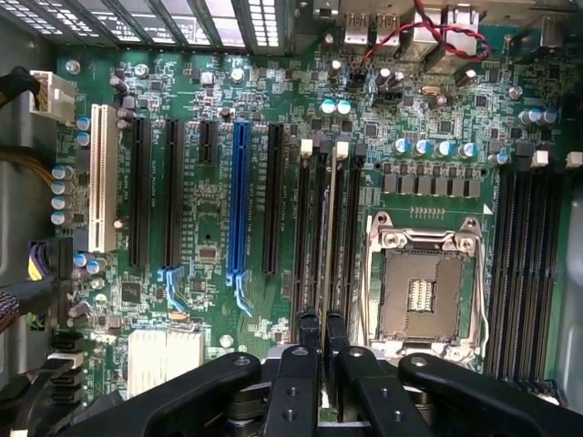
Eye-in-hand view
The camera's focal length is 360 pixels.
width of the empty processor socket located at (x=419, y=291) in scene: 47 mm
